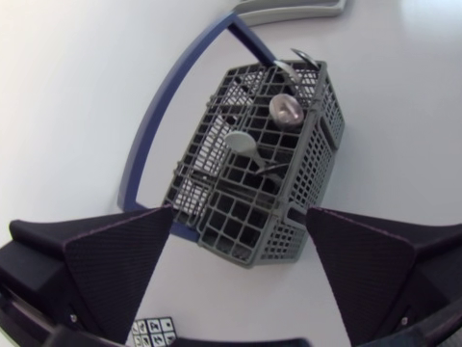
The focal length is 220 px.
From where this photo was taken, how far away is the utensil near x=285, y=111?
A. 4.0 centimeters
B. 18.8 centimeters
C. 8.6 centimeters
B
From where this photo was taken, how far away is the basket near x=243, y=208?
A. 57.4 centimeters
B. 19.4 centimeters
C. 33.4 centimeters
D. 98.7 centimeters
B
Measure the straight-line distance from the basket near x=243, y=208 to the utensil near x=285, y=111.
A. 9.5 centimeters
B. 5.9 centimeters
A
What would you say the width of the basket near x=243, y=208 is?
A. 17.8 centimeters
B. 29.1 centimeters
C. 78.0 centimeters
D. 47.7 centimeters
A
